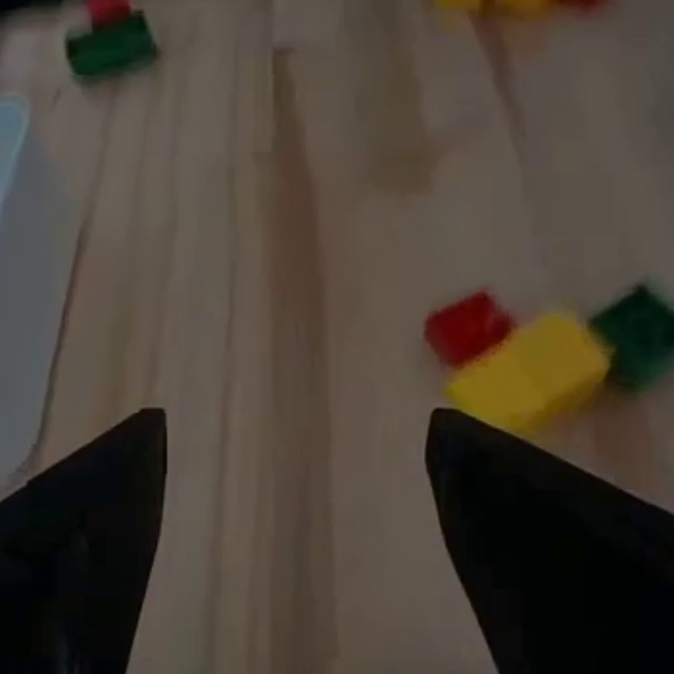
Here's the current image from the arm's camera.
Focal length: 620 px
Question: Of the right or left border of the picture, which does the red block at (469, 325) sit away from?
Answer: left

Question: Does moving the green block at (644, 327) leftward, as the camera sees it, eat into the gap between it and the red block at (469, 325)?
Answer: yes

